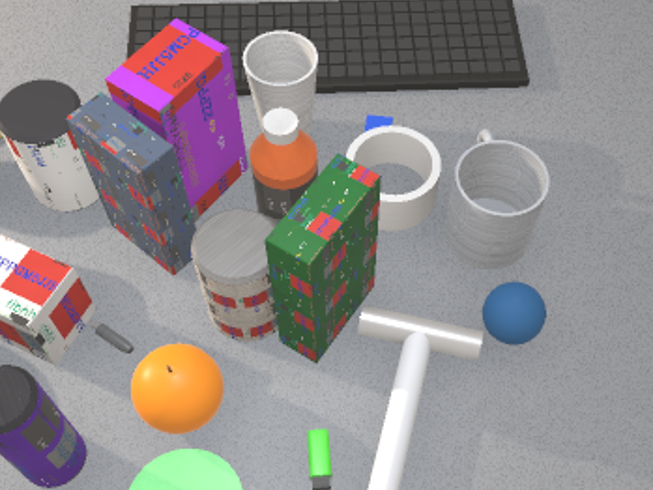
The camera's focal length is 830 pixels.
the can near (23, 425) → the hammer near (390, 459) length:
28.0 cm
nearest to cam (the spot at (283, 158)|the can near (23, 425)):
the can near (23, 425)
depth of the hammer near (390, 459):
66.7 cm
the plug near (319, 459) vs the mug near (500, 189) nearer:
the plug
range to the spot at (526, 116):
89.8 cm
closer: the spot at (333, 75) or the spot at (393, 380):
the spot at (393, 380)
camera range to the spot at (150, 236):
75.9 cm
